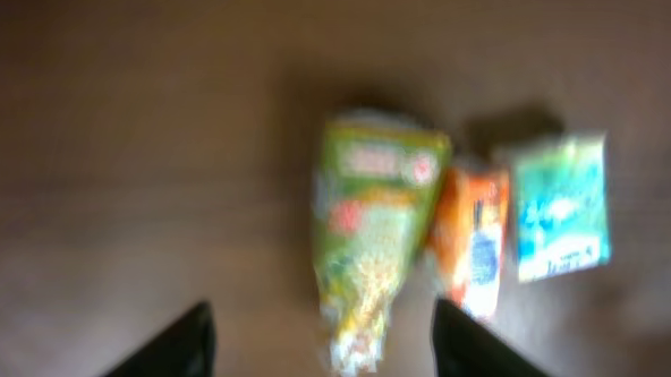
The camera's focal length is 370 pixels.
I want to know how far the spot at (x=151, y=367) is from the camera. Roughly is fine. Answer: 6 centimetres
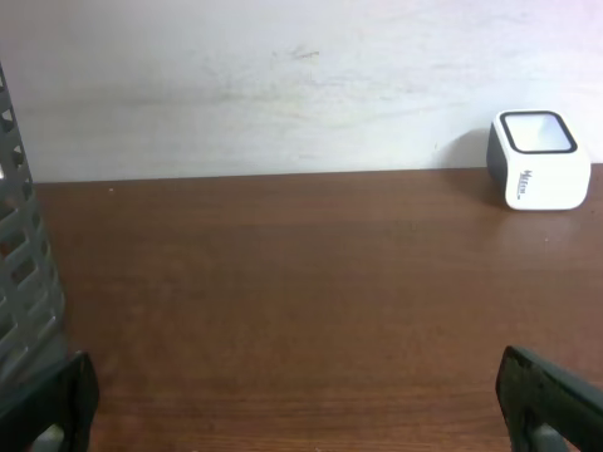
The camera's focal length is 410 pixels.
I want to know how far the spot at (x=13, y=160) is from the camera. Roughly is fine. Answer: 26 centimetres
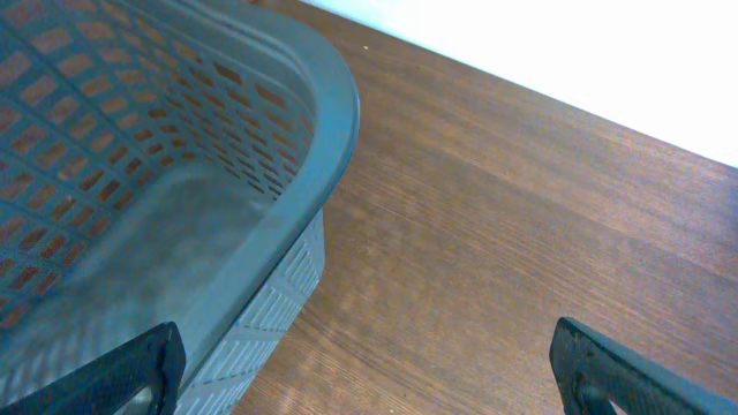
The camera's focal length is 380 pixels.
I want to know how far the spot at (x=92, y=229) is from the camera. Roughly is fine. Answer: 40 centimetres
